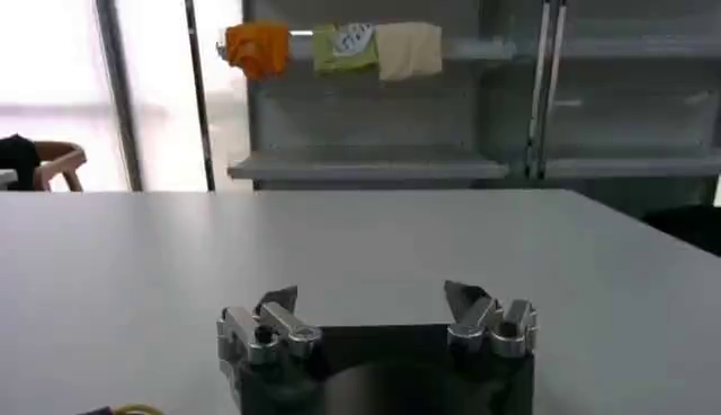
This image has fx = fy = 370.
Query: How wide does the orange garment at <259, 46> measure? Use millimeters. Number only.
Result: 184
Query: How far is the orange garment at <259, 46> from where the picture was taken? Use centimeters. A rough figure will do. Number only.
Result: 108
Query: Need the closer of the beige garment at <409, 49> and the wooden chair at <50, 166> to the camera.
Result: beige garment
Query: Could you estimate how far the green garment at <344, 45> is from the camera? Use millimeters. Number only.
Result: 1089
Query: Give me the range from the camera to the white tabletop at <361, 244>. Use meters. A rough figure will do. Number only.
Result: 0.43
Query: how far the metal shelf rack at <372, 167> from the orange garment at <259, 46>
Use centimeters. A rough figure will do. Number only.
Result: 48
